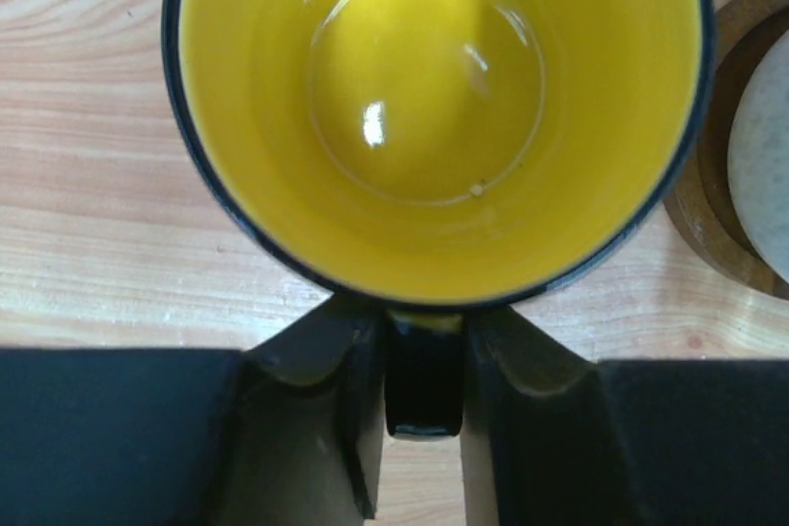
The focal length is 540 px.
State the lateral offset of the brown coaster located at (x=756, y=17) with respect to the gripper tips. Give it in centimetres. Roughly is fine.
Right 10 cm
Robot, how far forward along the tool axis is the yellow cup located at (x=438, y=68) from your fingertips in centimetres? Roughly is fine.
3 cm
tcp to the brown coaster located at (x=756, y=17) along the approach axis, how far
Give it in centimetres. Roughly is fine.
7 cm
So if I just push forward from here, do I pass within 2 cm of the yellow cup located at (x=438, y=68)? Return a boolean.
False
